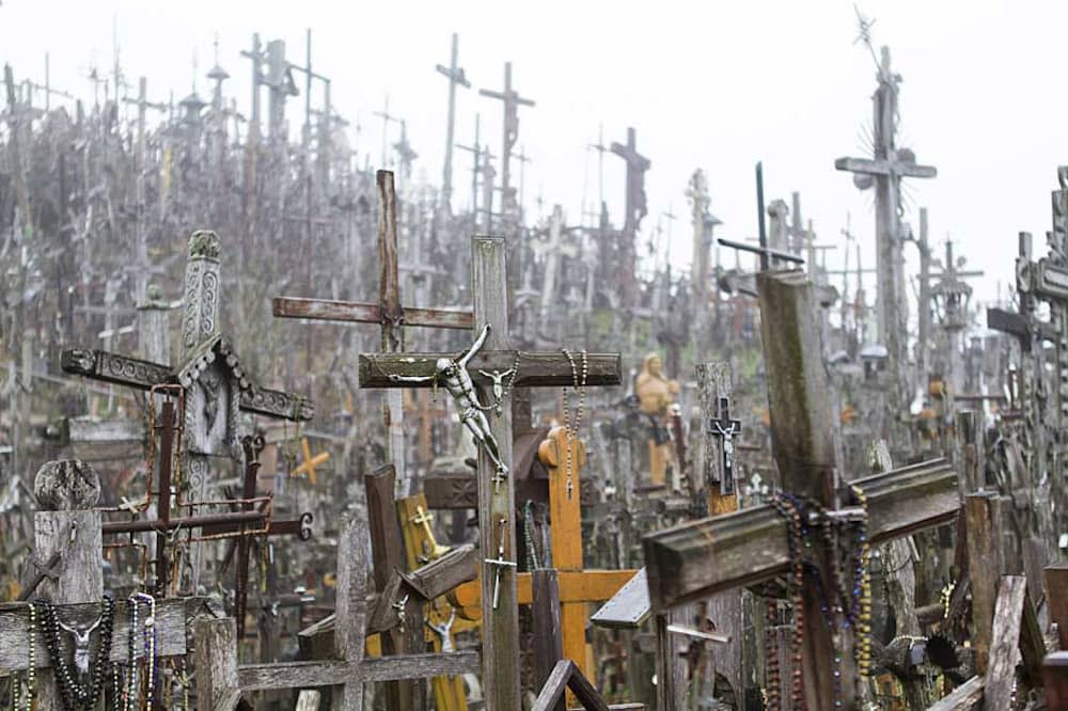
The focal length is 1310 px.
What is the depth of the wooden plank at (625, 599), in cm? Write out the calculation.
Edges: (591, 622), (645, 570)
True size ≈ 35.5 cm
Size in pixels = √((645 - 591)² + (622 - 570)²) = 75 px
Depth = focal length × true size / size in pixels = 1310 × 35.5 / 75 = 620.1 cm
